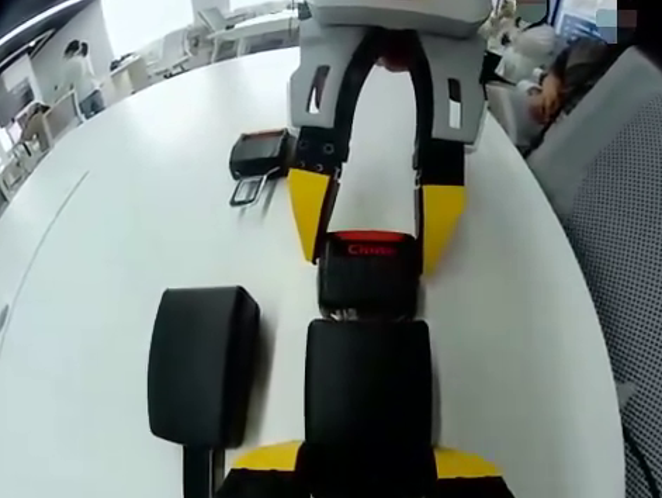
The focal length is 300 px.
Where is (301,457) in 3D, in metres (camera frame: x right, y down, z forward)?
(-0.012, 0.068, 0.081)

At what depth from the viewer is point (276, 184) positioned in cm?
22.6

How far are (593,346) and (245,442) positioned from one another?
21.0cm

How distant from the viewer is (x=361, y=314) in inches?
5.50

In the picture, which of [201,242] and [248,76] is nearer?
[201,242]

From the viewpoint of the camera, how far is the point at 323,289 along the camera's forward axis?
144mm

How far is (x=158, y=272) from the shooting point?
0.187 meters

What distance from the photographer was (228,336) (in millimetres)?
124

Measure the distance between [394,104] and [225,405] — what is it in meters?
0.321

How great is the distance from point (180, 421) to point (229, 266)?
0.099 m

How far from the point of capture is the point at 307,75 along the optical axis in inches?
5.45

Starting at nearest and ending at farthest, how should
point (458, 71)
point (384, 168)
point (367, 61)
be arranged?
point (458, 71)
point (367, 61)
point (384, 168)

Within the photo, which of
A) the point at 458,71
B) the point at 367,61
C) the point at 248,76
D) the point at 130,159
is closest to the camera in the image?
the point at 458,71

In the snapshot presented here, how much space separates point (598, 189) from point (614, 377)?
15.2 cm

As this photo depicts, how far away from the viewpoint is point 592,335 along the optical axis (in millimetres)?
128

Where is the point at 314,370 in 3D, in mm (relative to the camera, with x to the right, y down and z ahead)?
(-7, 45, 105)

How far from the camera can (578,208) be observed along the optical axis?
0.632 feet

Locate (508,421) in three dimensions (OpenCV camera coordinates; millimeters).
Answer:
(87, 82, 109)

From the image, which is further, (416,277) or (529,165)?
(529,165)

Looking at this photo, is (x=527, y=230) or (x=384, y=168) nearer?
(x=527, y=230)

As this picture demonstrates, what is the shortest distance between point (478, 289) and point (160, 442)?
201 millimetres

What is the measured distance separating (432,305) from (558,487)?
127mm

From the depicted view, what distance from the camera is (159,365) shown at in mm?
117
